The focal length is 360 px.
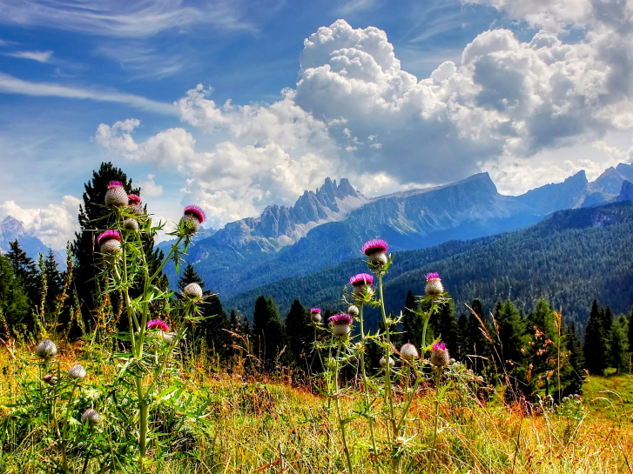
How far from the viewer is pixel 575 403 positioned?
20.4 ft

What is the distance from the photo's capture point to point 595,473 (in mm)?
3260

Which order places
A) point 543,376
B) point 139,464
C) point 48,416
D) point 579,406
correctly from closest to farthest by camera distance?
point 139,464 → point 48,416 → point 543,376 → point 579,406

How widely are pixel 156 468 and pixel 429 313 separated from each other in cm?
267

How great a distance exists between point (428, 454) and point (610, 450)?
211 cm

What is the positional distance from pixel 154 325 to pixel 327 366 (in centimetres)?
187

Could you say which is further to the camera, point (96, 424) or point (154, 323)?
point (154, 323)

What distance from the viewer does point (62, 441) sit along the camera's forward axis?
262 centimetres

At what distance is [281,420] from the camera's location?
491cm

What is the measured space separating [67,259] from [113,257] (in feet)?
11.2

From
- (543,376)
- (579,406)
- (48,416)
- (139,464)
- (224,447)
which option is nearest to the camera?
(139,464)

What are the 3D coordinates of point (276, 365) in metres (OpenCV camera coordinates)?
(-0.72, 2.31, 6.46)

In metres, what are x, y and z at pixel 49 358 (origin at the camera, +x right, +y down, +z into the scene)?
(-2.42, 1.10, 3.22)

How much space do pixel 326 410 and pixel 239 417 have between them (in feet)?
6.33

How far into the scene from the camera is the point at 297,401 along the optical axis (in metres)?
6.82

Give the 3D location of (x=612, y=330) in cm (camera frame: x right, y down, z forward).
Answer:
(4135, 1307, 5140)

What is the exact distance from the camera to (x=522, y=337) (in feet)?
120

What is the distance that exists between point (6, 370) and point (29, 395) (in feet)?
5.35

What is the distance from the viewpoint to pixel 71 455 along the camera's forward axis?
3528 mm

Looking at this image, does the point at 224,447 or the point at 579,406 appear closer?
the point at 224,447

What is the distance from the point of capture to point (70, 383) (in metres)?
2.97

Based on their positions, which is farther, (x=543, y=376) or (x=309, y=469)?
(x=543, y=376)

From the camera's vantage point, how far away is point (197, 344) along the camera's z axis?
9829 mm
